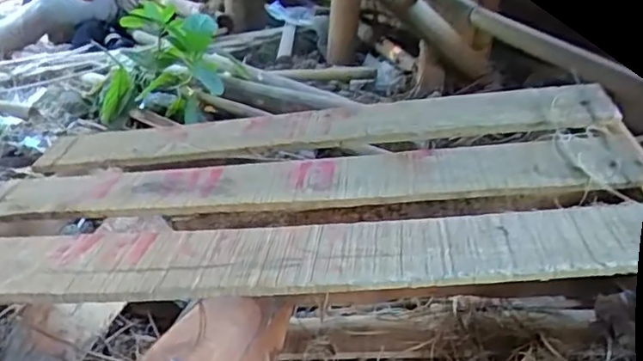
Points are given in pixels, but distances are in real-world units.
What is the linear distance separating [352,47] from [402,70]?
68.5cm

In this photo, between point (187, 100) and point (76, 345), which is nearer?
point (76, 345)

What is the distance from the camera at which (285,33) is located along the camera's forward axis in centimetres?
223.7

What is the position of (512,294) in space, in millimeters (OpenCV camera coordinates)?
(249, 148, 785)

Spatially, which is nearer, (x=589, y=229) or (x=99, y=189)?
(x=589, y=229)

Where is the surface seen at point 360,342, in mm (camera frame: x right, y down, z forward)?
(48, 201, 748)

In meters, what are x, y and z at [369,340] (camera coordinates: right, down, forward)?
(0.059, 0.198, 0.748)

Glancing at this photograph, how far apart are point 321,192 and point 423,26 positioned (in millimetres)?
1041

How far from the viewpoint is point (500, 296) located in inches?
31.10

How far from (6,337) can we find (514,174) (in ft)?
1.505

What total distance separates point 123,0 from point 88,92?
1115mm

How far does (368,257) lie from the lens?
0.424 m

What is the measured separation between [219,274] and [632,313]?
509 millimetres

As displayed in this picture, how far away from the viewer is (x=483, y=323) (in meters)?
0.752

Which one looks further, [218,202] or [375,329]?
[375,329]

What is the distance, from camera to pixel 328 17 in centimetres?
207.8

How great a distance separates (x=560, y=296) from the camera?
2.528ft

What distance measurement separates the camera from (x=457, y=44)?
158.9 cm

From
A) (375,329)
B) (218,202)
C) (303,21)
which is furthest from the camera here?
(303,21)

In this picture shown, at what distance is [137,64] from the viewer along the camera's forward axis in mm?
1676

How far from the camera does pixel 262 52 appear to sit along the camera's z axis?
2.009 meters

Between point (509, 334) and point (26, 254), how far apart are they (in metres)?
0.541

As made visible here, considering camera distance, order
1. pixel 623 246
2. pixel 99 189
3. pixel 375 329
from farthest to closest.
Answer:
pixel 375 329 > pixel 99 189 > pixel 623 246
